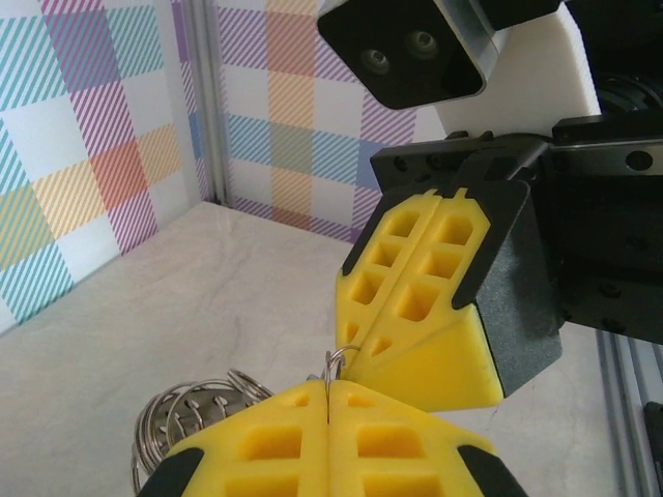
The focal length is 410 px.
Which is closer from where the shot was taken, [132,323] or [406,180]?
[406,180]

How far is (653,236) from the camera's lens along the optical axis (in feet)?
0.359

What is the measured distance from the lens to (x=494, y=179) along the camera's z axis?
114 mm

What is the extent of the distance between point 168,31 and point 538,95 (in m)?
0.674

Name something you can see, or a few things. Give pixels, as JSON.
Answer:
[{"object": "thin silvery ring", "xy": [332, 364]}]

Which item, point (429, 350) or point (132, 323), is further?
point (132, 323)

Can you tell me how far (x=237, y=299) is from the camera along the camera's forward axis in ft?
1.934

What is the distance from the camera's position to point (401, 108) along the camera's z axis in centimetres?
13.4

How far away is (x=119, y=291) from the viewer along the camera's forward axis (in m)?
0.591

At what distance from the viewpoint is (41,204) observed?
1.720 ft

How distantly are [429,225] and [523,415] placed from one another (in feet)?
1.411

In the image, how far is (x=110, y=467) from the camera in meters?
0.391

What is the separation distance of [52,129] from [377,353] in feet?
1.873

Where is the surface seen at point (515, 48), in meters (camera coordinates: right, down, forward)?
(0.055, -0.059, 0.117)

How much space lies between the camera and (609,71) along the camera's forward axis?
155mm

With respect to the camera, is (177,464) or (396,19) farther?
(396,19)

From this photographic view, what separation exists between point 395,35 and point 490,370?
0.300ft

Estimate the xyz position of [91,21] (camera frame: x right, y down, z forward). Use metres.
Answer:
(-0.303, -0.296, 0.521)
